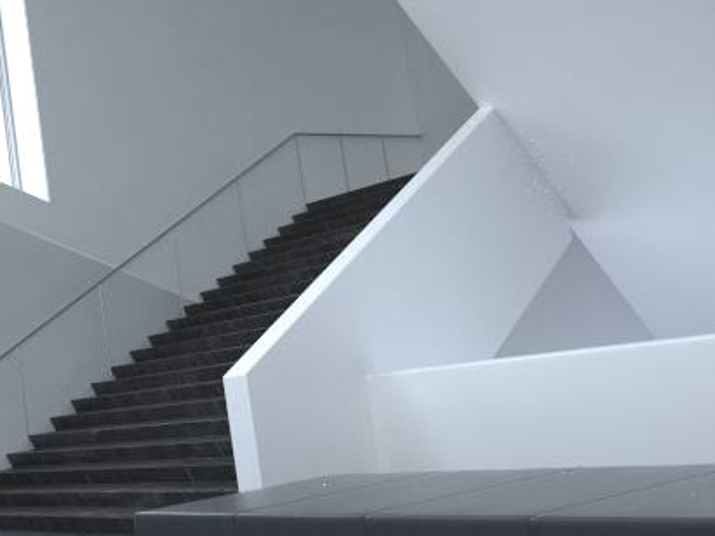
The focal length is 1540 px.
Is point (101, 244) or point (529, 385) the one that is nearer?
point (529, 385)

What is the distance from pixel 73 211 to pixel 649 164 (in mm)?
7561

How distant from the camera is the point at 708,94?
14481mm

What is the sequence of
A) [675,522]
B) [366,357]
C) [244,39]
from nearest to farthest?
[675,522], [366,357], [244,39]

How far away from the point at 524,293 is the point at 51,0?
7595 millimetres

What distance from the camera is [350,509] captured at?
7.86 meters

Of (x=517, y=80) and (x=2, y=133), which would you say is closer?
(x=517, y=80)

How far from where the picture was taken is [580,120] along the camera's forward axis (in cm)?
1636

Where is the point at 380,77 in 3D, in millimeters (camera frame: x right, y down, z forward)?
(379, -3183, 25754)

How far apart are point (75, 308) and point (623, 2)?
8863mm

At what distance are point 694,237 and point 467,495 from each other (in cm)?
1037

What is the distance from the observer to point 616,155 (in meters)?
16.7

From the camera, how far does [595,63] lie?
15.1 meters

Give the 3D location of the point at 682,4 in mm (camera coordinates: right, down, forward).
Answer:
(2763, -2253, 13304)

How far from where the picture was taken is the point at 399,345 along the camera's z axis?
14.4 metres

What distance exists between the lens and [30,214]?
19.3 m

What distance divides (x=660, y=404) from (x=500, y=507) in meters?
4.24

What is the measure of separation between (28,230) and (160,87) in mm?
3382

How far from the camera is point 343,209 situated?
21.7 metres

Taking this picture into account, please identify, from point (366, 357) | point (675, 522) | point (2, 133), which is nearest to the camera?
point (675, 522)

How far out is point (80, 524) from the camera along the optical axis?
1457 centimetres

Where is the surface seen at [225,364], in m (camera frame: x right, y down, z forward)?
(-1.45, 1.05, 17.01)

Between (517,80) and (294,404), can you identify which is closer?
(294,404)
